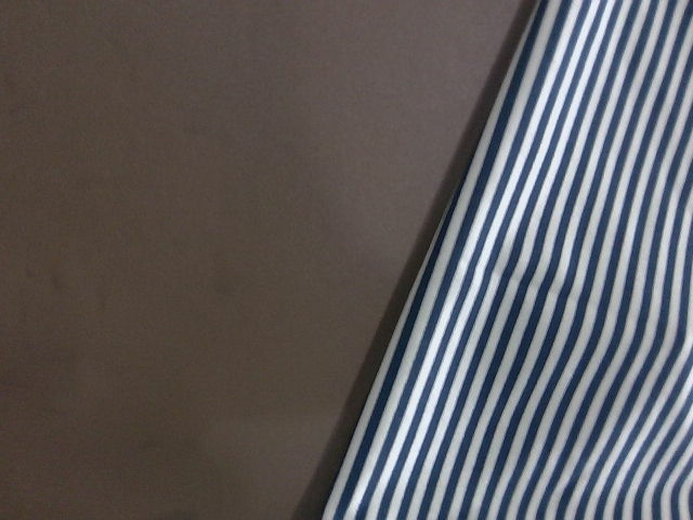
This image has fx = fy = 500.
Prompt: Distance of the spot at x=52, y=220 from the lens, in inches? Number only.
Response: 5.5

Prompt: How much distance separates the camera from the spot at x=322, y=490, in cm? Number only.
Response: 15.8

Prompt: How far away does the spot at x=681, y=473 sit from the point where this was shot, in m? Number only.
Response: 0.173

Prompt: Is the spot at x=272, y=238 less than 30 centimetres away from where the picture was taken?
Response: yep

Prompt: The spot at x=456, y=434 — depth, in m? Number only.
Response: 0.160

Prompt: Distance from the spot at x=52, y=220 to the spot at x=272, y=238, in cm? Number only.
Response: 6.1

